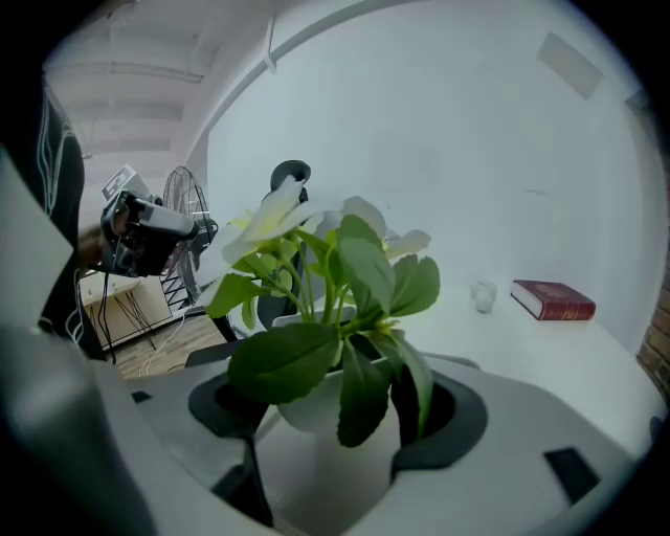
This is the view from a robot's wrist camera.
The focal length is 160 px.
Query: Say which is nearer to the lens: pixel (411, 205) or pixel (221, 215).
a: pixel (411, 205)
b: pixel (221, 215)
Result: a
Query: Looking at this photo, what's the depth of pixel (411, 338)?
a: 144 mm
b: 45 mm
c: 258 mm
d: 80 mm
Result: c
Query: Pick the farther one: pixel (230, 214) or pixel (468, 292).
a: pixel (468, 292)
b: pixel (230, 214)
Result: b
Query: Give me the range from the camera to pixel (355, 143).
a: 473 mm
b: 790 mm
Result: a
